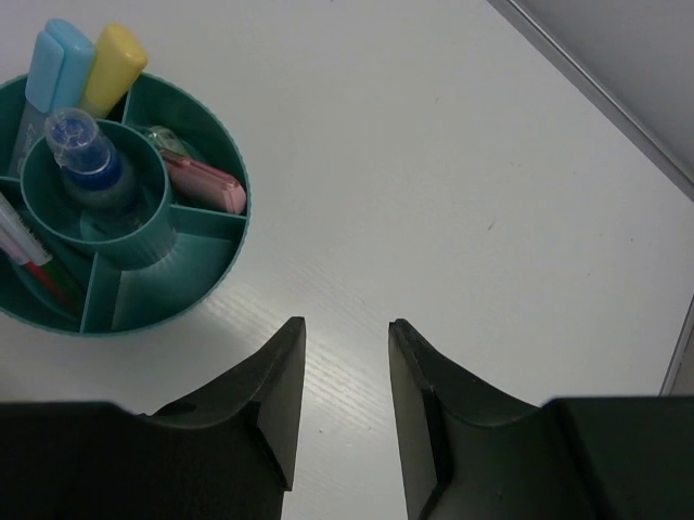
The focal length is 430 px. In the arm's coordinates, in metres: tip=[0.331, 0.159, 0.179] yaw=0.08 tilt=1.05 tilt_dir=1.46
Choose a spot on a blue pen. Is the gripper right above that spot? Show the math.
Blue pen: at (63, 53)
Spot straight below the gripper: (271, 333)
Gap right in the image: about -0.117 m
Gap up in the image: about 0.128 m
Image right, in the arm's axes = (cos(yaw), sin(yaw)) = (cos(0.08), sin(0.08)) = (0.997, 0.080)
Image up, in the arm's axes = (-sin(yaw), cos(yaw)) = (-0.080, 0.997)
Move = gap right * image right + gap up * image up = -0.117 * (0.997, 0.080) + 0.128 * (-0.080, 0.997) = (-0.127, 0.118) m
New position = tip + move = (0.331, 0.159) + (-0.127, 0.118) = (0.204, 0.277) m
Distance to move = sqrt((-0.127)^2 + 0.118^2) = 0.173 m
Lined up (within 0.02 m)? 0.173 >= 0.02, so no
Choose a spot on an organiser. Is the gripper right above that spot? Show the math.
Organiser: at (141, 278)
Spot straight below the gripper: (271, 333)
Gap right in the image: about -0.091 m
Gap up in the image: about 0.036 m
Image right, in the arm's axes = (cos(yaw), sin(yaw)) = (cos(0.08), sin(0.08)) = (0.997, 0.080)
Image up, in the arm's axes = (-sin(yaw), cos(yaw)) = (-0.080, 0.997)
Move = gap right * image right + gap up * image up = -0.091 * (0.997, 0.080) + 0.036 * (-0.080, 0.997) = (-0.094, 0.029) m
New position = tip + move = (0.331, 0.159) + (-0.094, 0.029) = (0.237, 0.188) m
Distance to move = sqrt((-0.094)^2 + 0.029^2) = 0.098 m
Lined up (within 0.02 m)? 0.098 >= 0.02, so no
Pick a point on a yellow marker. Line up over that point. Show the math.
Yellow marker: at (121, 56)
Spot straight below the gripper: (271, 333)
Gap right in the image: about -0.094 m
Gap up in the image: about 0.133 m
Image right, in the arm's axes = (cos(yaw), sin(yaw)) = (cos(0.08), sin(0.08)) = (0.997, 0.080)
Image up, in the arm's axes = (-sin(yaw), cos(yaw)) = (-0.080, 0.997)
Move = gap right * image right + gap up * image up = -0.094 * (0.997, 0.080) + 0.133 * (-0.080, 0.997) = (-0.104, 0.125) m
New position = tip + move = (0.331, 0.159) + (-0.104, 0.125) = (0.227, 0.284) m
Distance to move = sqrt((-0.104)^2 + 0.125^2) = 0.163 m
Lined up to begin with (within 0.02 m)? 0.163 >= 0.02, so no
